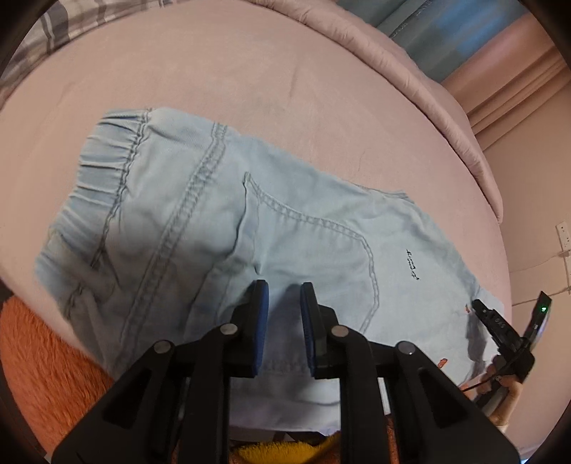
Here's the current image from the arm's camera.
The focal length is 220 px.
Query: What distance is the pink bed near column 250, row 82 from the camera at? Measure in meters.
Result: Looking through the camera, the pink bed near column 250, row 82 is about 0.186 m away.
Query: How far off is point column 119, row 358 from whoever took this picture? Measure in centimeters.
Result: Point column 119, row 358 has a depth from the camera of 7.2 cm.
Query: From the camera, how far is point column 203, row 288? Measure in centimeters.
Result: Along the camera's viewing axis, point column 203, row 288 is 10.5 cm out.
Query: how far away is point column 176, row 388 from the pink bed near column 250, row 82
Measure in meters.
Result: The vector from the pink bed near column 250, row 82 to point column 176, row 388 has a length of 0.248 m.
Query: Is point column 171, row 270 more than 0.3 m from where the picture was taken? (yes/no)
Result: No
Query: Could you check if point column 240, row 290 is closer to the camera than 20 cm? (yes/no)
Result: Yes
